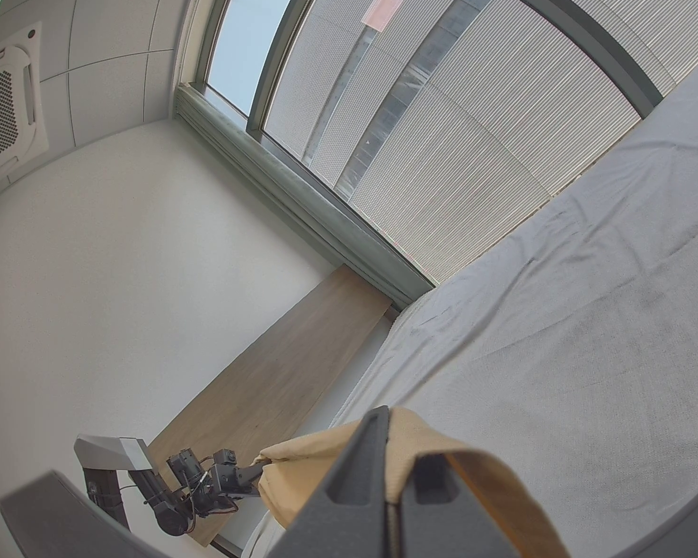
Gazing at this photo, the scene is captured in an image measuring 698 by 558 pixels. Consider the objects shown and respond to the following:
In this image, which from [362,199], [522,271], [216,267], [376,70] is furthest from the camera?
[362,199]

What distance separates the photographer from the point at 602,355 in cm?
20.4

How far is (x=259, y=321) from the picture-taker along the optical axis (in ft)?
3.879

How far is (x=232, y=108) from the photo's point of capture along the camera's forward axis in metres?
1.619

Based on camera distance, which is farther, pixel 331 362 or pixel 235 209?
pixel 235 209

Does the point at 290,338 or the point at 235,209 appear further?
the point at 235,209

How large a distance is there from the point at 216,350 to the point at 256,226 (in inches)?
30.91

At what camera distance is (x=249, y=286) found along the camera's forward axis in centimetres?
126.3

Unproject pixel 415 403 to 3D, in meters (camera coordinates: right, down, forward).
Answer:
(0.157, 0.307, 0.549)

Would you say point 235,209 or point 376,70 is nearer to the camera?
point 376,70

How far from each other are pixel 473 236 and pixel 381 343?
0.772 meters

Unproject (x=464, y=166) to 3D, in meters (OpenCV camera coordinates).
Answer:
(0.503, -0.511, 0.961)

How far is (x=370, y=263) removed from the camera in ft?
4.540

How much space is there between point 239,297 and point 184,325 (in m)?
0.296

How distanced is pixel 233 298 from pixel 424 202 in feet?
3.512

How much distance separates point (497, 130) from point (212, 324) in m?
1.504

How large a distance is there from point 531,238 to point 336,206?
3.483 feet

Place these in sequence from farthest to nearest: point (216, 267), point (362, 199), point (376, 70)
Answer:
point (362, 199) > point (216, 267) > point (376, 70)

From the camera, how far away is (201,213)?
1376 millimetres

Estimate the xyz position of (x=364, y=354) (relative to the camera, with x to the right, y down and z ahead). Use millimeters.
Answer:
(77, 401, 1277)

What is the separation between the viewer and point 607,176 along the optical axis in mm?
425

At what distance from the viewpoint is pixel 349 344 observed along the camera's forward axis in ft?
4.059

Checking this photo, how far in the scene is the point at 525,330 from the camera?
38.9 cm
